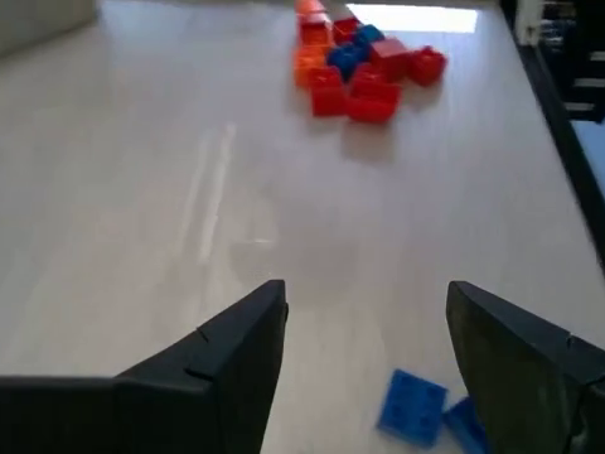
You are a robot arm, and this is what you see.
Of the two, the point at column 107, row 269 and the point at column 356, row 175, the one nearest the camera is the point at column 107, row 269.
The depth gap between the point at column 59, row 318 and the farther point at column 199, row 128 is 10.5 cm.
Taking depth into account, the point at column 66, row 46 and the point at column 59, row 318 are 34.0 cm apart.
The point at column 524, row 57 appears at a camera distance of 44.1 cm.
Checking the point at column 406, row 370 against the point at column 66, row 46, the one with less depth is the point at column 406, row 370.
